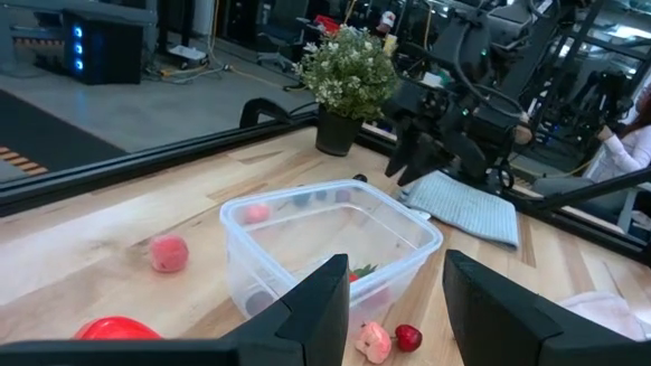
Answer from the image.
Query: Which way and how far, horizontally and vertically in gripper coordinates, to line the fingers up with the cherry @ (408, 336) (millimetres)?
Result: Right by 29mm and down by 151mm
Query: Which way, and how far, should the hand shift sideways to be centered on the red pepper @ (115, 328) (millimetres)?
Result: Left by 145mm
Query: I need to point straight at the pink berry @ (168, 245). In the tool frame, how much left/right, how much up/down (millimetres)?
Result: Left by 173mm and down by 80mm
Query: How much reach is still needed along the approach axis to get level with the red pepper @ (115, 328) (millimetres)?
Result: Roughly 64mm
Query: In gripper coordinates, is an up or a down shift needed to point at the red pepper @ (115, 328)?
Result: Down
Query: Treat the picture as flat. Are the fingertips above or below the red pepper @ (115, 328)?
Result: Above
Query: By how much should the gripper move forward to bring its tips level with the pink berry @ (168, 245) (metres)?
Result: Roughly 0.174m
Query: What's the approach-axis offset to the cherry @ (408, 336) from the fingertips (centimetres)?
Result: Roughly 15.0cm
